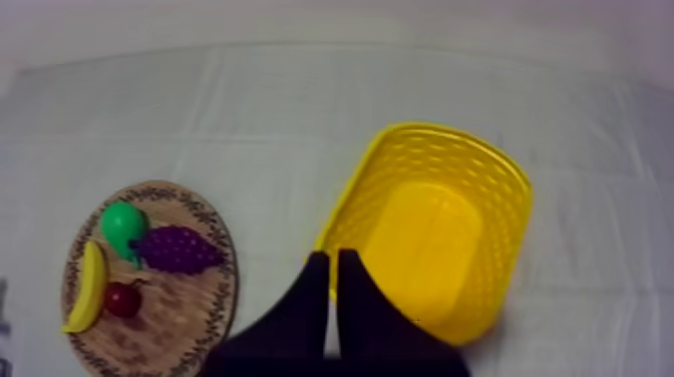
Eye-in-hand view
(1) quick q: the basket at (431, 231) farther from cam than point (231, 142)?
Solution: no
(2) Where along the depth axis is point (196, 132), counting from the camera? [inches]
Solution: Point (196, 132) sits about 22.3 in away.
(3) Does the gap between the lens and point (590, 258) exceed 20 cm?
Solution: yes
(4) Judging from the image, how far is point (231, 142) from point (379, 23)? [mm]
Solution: 298 mm
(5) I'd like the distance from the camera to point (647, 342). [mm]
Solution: Maybe 362 mm.
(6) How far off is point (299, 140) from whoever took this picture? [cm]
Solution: Roughly 53.8 cm.
